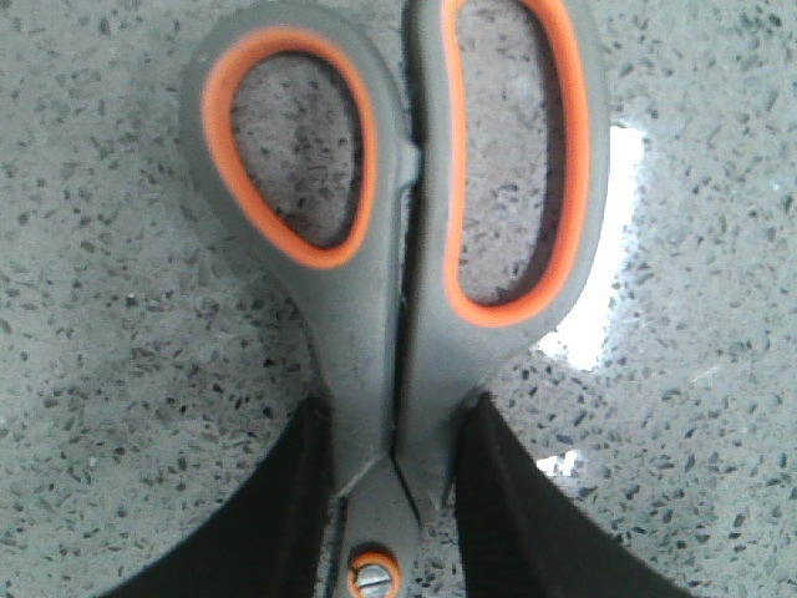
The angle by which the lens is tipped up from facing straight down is 10 deg.
